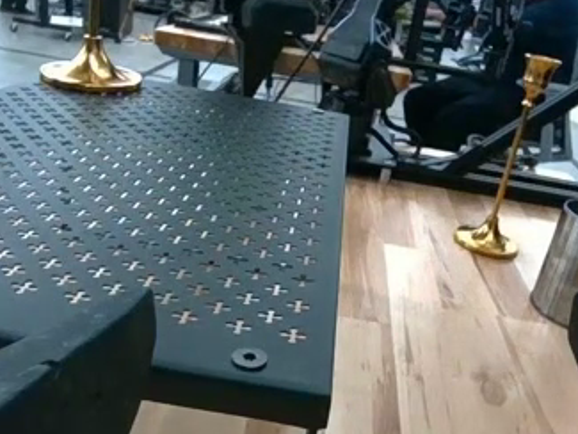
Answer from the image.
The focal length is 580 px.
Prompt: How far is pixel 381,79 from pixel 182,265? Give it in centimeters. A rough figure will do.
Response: 55 cm

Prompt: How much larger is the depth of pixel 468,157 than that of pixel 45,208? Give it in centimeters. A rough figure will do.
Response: 54 cm

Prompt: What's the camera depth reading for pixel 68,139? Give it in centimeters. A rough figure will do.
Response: 30 cm

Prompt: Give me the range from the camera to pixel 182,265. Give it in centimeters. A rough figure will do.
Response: 19 cm

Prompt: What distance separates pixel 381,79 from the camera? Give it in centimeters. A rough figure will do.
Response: 69 cm

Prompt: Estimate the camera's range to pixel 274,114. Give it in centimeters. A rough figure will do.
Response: 40 cm

